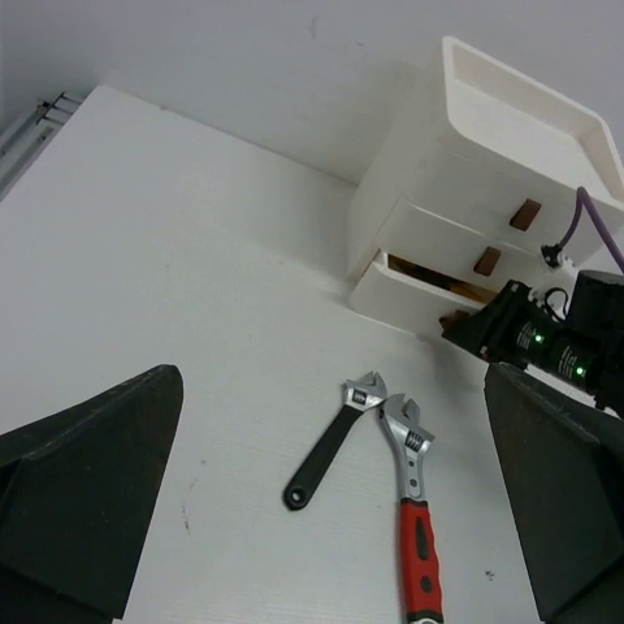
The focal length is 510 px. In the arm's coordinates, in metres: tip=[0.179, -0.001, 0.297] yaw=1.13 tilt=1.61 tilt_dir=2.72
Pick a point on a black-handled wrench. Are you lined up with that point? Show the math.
Black-handled wrench: pixel (364, 393)
Spot straight below the gripper: (167, 604)
Error right in the picture ≈ 0.157 m
Error up in the picture ≈ 0.218 m
Picture right, in the arm's axes = (cos(yaw), sin(yaw)) = (cos(1.13), sin(1.13)) = (0.427, 0.904)
Picture up, in the arm's axes = (-sin(yaw), cos(yaw)) = (-0.904, 0.427)
Move = error right × picture right + error up × picture up = 0.157 × (0.427, 0.904) + 0.218 × (-0.904, 0.427) = (-0.130, 0.235) m
Goal = tip + move = (0.179, -0.001) + (-0.130, 0.235) = (0.049, 0.234) m
Length of the move = √((-0.130)² + 0.235²) = 0.269 m
Lined up (within 0.02 m)? 0.269 ≥ 0.02, so no
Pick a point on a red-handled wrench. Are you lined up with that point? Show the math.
Red-handled wrench: pixel (410, 441)
Spot straight below the gripper: (167, 604)
Error right in the picture ≈ 0.208 m
Error up in the picture ≈ 0.170 m
Picture right, in the arm's axes = (cos(yaw), sin(yaw)) = (cos(1.13), sin(1.13)) = (0.427, 0.904)
Picture up, in the arm's axes = (-sin(yaw), cos(yaw)) = (-0.904, 0.427)
Move = error right × picture right + error up × picture up = 0.208 × (0.427, 0.904) + 0.170 × (-0.904, 0.427) = (-0.065, 0.261) m
Goal = tip + move = (0.179, -0.001) + (-0.065, 0.261) = (0.114, 0.260) m
Length of the move = √((-0.065)² + 0.261²) = 0.269 m
Lined up (within 0.02 m)? 0.269 ≥ 0.02, so no
